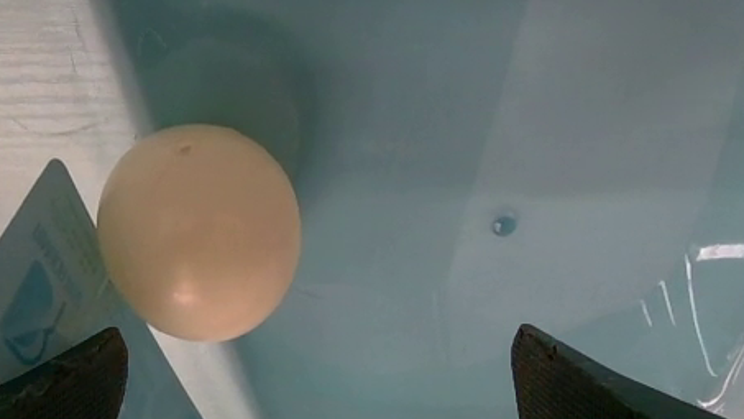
Current distance from fingertips to the teal tub @ (532,59) in mm? Roughly is fine.
=> about 85 millimeters
Tell me if the egg @ (199,232) is further right than the fingers.
=> no
